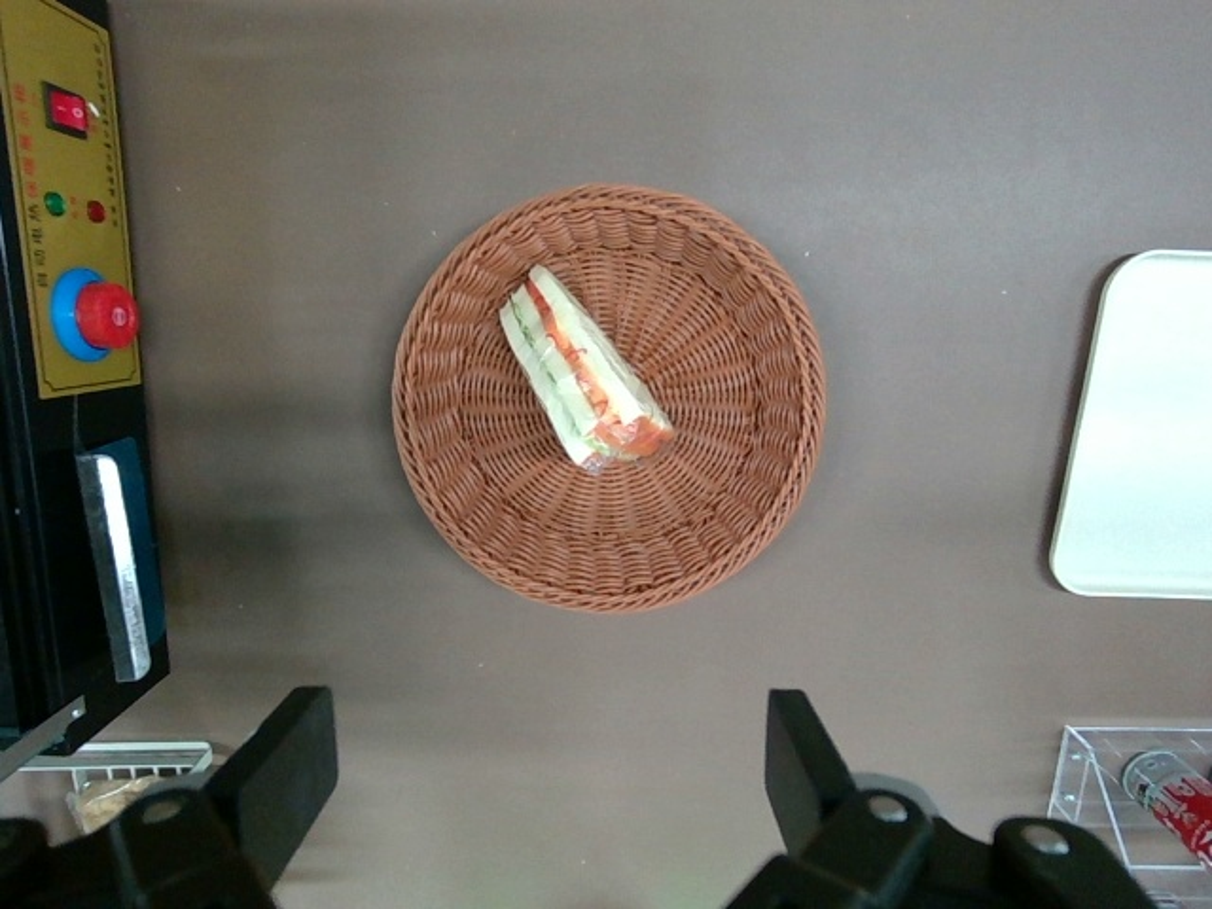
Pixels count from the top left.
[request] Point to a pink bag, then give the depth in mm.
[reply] pink bag not visible
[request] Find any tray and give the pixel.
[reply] (1144,425)
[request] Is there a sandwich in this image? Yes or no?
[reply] yes
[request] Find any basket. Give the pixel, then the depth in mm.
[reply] (720,476), 551 mm
